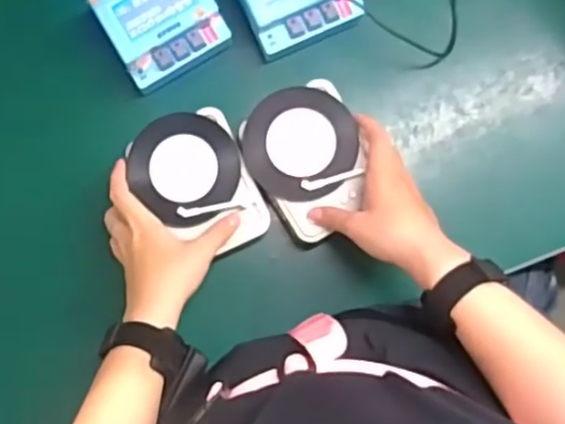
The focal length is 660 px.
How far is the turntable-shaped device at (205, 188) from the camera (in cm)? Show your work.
Endpoints: (161, 117), (228, 253)
True size ≈ 13.5 cm
Size in pixels = sqrt((228 - 161)^2 + (253 - 117)^2) = 152 px
Depth = focal length * true size / size in pixels = 660 * 13.5 / 152 = 58.6 cm
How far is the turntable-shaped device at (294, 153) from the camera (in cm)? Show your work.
Endpoints: (273, 93), (354, 209)
True size ≈ 12.6 cm
Size in pixels = sqrt((354 - 273)^2 + (209 - 93)^2) = 141 px
Depth = focal length * true size / size in pixels = 660 * 12.6 / 141 = 59.0 cm
